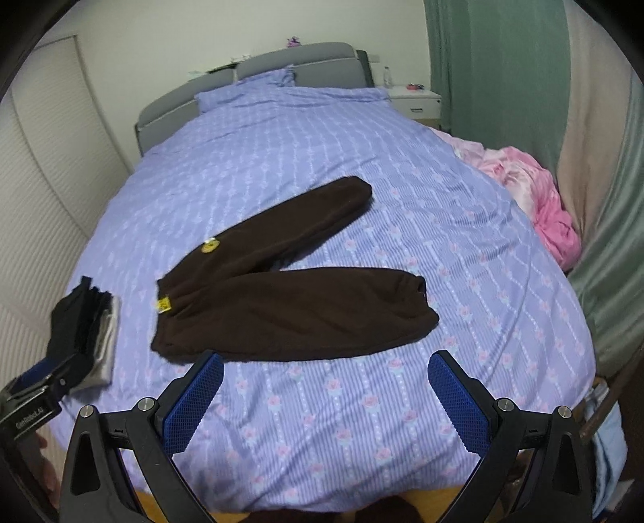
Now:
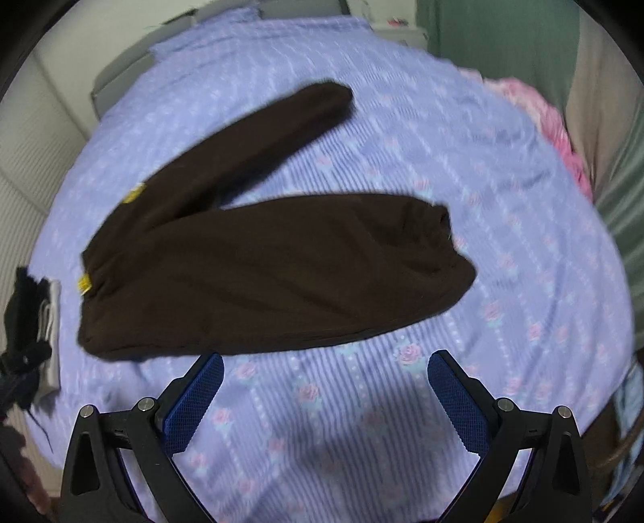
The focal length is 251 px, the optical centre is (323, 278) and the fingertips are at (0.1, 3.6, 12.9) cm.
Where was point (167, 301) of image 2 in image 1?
[242, 325]
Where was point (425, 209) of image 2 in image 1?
[410, 280]
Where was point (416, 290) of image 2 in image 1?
[399, 328]
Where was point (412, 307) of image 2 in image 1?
[397, 336]
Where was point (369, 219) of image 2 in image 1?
[374, 286]
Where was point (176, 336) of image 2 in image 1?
[249, 347]
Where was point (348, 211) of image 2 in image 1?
[362, 280]
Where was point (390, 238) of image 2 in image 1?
[386, 297]
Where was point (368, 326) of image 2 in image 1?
[371, 345]
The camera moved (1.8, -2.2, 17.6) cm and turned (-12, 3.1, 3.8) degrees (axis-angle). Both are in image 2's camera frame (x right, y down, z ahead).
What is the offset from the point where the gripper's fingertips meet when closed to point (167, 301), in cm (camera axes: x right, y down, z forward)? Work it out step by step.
Match in image 1: (242, 325)
Lens distortion: too large to triangulate
Depth by eye ≈ 24.8 cm
Right of the camera ≈ -18.0 cm
Down from the camera ≈ 2.7 cm
From the fingertips = (right, down, depth) − fingertips = (-18.0, 2.7, 24.8) − (0.1, 3.6, 12.9) = (-18.1, -0.9, 11.9) cm
Is that point where the fingertips would close? no
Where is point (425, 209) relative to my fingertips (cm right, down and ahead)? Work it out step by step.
Match in image 1: (410, 280)
Lens distortion: too large to triangulate
Depth by eye ≈ 23.7 cm
Right of the camera ≈ 10.5 cm
Down from the camera ≈ -7.1 cm
From the fingertips = (right, down, depth) − fingertips = (10.5, -7.1, 23.7) − (0.1, 3.6, 12.9) = (10.4, -10.7, 10.8) cm
Is that point where the fingertips would close? no
